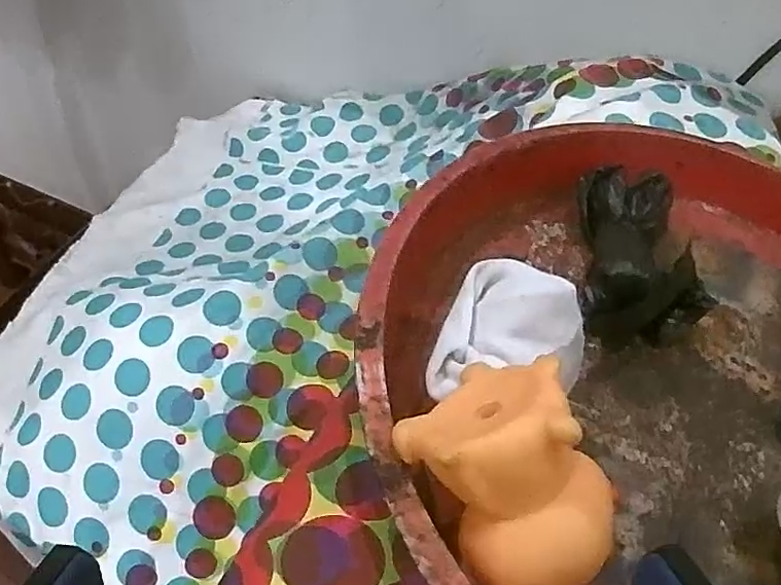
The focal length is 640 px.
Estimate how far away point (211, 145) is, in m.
0.598
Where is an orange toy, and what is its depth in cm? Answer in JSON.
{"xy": [526, 483], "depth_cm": 16.0}
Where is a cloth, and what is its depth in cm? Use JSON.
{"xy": [186, 391], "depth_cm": 37.9}
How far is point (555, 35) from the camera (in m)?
0.463
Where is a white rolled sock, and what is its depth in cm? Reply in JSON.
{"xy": [516, 319], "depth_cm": 21.1}
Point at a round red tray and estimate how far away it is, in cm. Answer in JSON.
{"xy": [382, 391], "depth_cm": 20.0}
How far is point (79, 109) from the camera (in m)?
0.875
